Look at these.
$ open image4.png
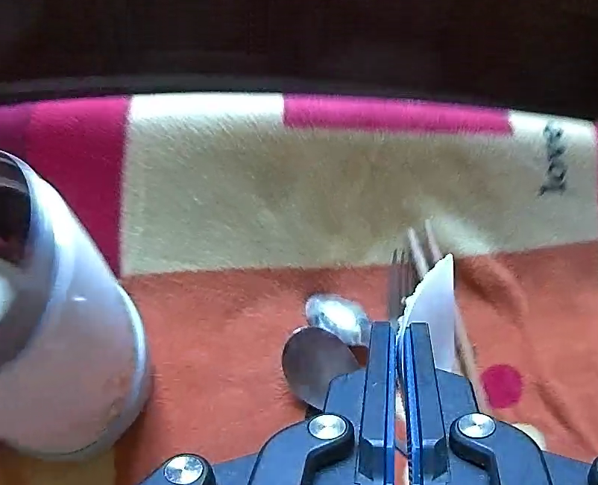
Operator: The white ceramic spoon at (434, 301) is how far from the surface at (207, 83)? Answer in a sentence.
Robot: The surface at (207, 83) and the white ceramic spoon at (434, 301) sit about 103.3 cm from each other.
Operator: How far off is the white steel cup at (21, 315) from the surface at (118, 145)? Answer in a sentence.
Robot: The Euclidean distance from the surface at (118, 145) to the white steel cup at (21, 315) measures 15.4 cm.
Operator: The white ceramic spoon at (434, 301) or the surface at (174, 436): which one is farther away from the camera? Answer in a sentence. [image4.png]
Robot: Between the white ceramic spoon at (434, 301) and the surface at (174, 436), the greater distance from the camera belongs to the surface at (174, 436).
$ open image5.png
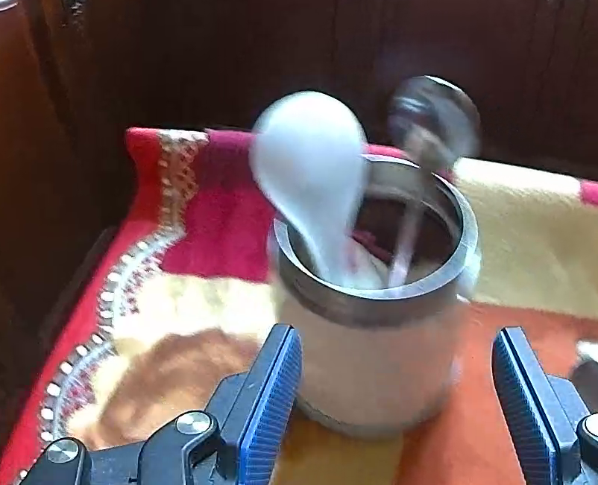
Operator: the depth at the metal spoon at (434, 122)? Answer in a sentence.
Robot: From the viewpoint of this photo, the metal spoon at (434, 122) is 18.3 cm away.
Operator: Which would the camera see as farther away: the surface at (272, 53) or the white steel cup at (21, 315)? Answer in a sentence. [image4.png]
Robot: Between the white steel cup at (21, 315) and the surface at (272, 53), the one that lies farther from the camera is the surface at (272, 53).
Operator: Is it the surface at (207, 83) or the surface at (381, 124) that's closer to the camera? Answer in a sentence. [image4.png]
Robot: Of the two, the surface at (207, 83) and the surface at (381, 124), the one nearest the camera is the surface at (381, 124).
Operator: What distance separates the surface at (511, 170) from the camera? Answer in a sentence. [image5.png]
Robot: The camera sees the surface at (511, 170) at a depth of 30.7 cm.
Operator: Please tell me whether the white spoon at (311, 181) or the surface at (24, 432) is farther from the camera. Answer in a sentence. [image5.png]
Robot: Seen from the camera, of the white spoon at (311, 181) and the surface at (24, 432) the further one is the surface at (24, 432).
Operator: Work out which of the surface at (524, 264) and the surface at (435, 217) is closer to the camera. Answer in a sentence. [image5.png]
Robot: In the comparison between the surface at (524, 264) and the surface at (435, 217), the closer to the camera is the surface at (435, 217).
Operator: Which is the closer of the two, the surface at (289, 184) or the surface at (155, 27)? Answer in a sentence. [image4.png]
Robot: When the surface at (289, 184) and the surface at (155, 27) are compared by distance to the camera, the closer is the surface at (289, 184).
